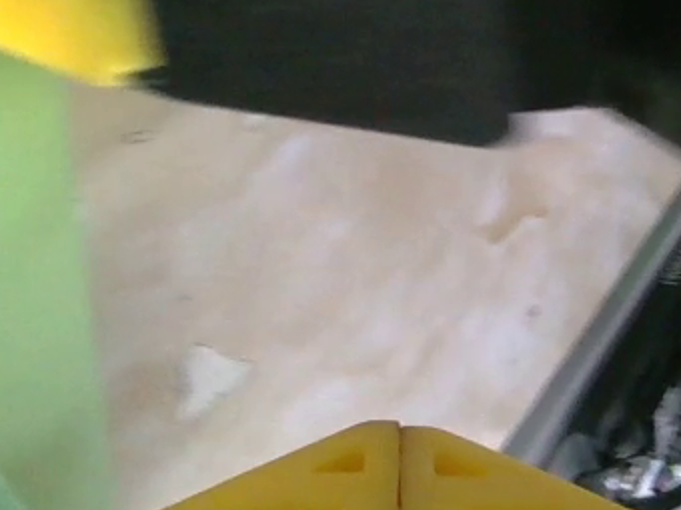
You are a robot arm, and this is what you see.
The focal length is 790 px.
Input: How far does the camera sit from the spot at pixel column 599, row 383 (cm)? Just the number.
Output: 28.1
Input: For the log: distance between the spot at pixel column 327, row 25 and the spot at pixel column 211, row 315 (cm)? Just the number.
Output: 8.2
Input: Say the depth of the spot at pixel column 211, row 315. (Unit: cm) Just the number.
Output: 13.7
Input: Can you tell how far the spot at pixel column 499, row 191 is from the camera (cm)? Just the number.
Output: 20.2
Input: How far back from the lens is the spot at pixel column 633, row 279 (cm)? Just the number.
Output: 29.2
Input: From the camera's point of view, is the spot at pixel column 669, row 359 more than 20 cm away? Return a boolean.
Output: true
